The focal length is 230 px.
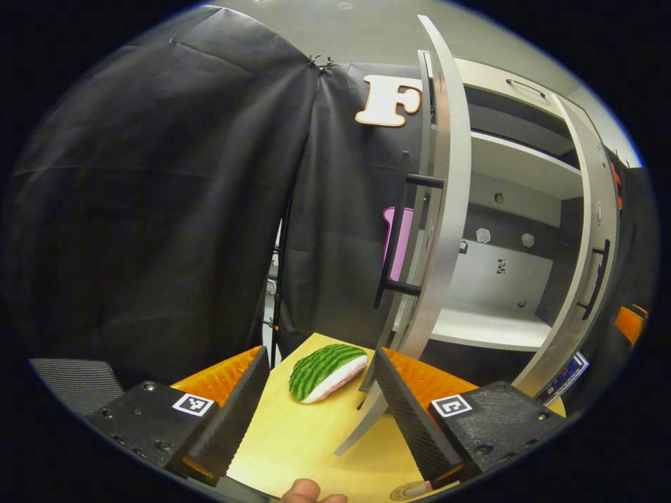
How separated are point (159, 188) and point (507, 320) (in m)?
0.87

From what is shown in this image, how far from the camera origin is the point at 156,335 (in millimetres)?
367

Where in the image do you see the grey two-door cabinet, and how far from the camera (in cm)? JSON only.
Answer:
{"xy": [507, 181], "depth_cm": 49.2}

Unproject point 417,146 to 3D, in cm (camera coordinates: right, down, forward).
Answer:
(28.1, -40.4, 64.4)

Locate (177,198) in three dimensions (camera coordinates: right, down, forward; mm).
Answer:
(-336, -133, 381)

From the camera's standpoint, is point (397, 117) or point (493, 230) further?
point (397, 117)

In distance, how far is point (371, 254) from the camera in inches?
29.51

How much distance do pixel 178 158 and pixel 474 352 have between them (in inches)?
37.62

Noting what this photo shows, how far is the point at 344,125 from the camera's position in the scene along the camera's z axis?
0.72m

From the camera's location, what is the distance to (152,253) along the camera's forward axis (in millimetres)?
352

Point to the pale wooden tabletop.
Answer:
[305,440]

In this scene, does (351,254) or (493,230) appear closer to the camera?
(493,230)

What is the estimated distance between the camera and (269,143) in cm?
57.4

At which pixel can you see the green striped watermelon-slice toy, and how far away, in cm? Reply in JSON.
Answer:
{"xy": [326, 372], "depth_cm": 47.2}

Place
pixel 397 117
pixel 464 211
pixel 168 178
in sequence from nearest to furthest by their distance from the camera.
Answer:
pixel 464 211, pixel 168 178, pixel 397 117

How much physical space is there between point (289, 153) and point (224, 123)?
0.889 ft

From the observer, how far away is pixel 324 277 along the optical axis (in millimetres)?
812

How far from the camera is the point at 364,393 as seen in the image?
1.580 ft

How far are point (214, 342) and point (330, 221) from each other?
59.8 centimetres

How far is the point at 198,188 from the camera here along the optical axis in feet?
1.38
